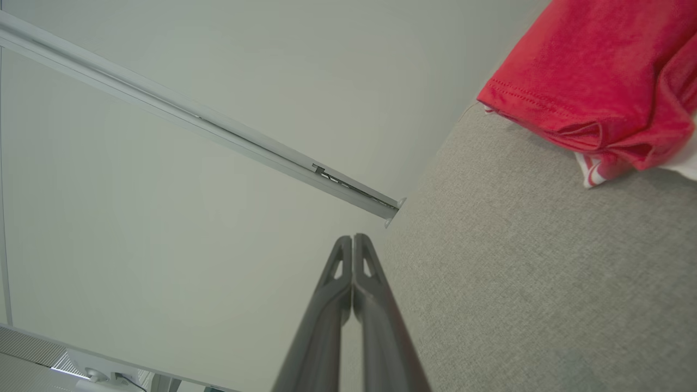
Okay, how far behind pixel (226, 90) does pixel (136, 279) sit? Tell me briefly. 22.2 centimeters, approximately.
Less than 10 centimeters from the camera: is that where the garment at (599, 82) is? No
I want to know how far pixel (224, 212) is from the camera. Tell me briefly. It's 75.2 centimeters away.
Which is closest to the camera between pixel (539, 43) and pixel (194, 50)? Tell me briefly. The nearer one is pixel (539, 43).
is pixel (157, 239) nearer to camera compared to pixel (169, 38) No
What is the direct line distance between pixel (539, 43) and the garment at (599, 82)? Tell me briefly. Roughly 4.7 centimeters.
